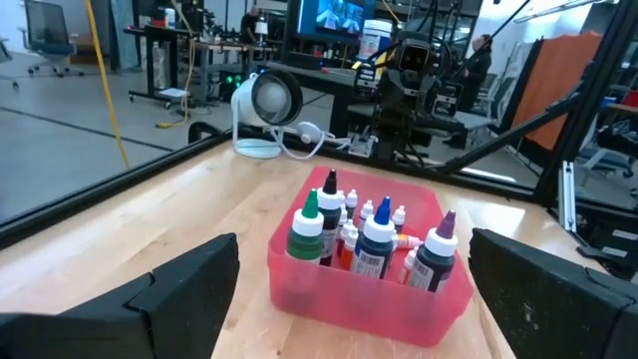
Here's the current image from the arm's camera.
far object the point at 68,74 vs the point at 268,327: the point at 68,74
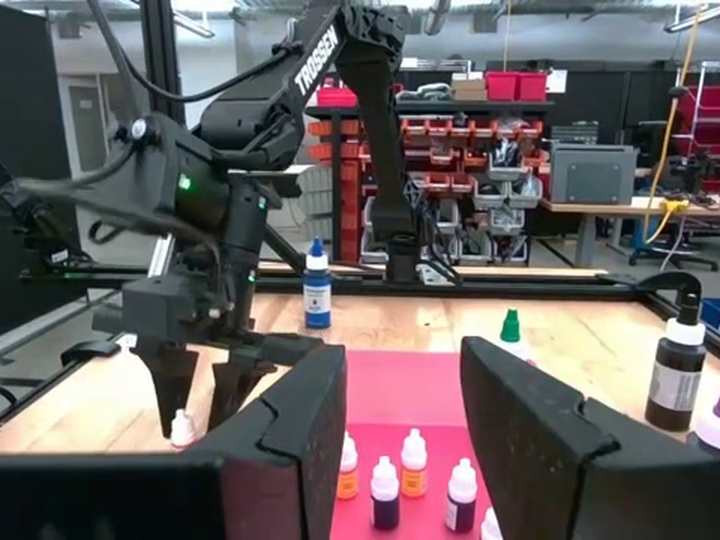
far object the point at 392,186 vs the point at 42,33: the point at 42,33
